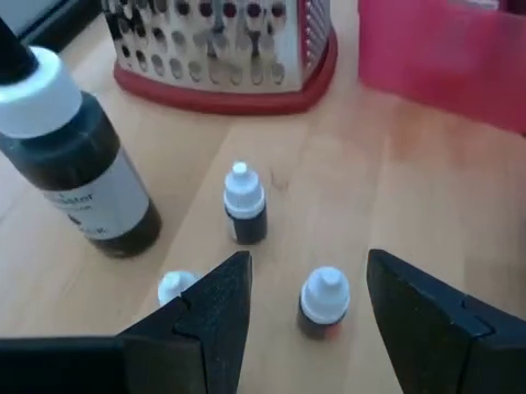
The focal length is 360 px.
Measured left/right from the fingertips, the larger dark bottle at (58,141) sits 8.0 cm to the left.
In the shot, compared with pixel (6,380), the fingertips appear higher.
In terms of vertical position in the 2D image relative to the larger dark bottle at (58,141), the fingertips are further down.
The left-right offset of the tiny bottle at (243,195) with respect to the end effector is 2.3 cm to the left.
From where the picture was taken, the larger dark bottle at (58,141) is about 11.3 cm away.
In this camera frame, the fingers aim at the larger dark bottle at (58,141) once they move up.
